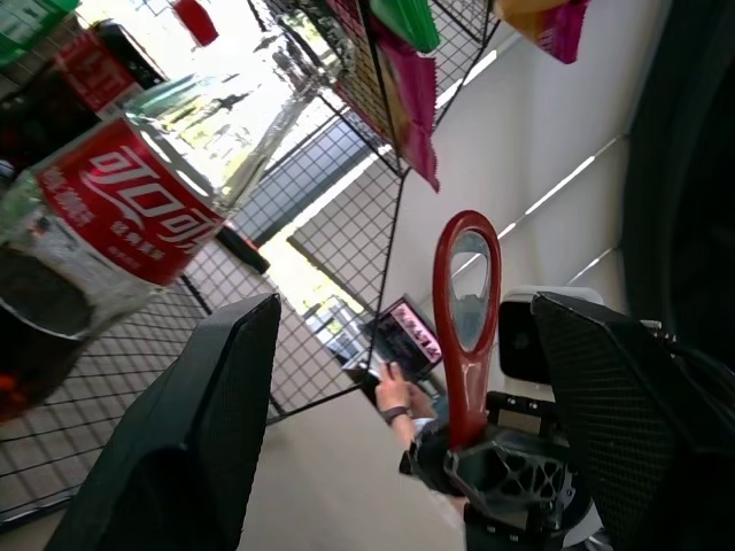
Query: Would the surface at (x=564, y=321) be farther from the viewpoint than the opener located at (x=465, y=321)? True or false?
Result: false
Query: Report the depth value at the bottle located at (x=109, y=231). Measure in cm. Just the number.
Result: 13.6
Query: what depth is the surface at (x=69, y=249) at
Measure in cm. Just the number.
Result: 13.7
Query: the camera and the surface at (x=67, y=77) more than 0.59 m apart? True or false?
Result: false
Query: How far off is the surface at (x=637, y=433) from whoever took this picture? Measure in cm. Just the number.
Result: 6.5
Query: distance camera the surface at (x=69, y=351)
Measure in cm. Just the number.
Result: 15.3
